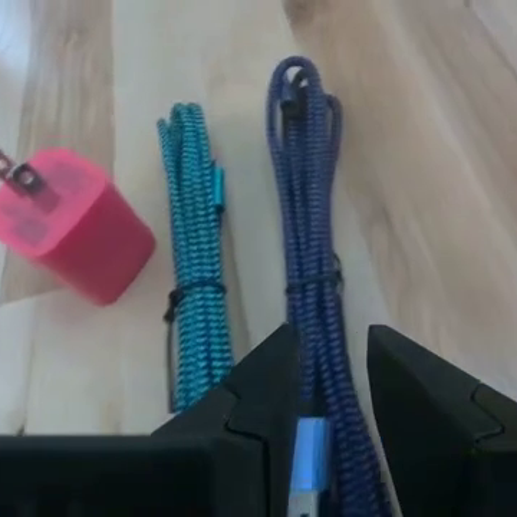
the pink charger plug left/right of gripper = Left.
Wrist camera up/down from the tool axis toward the pink charger plug = Up.
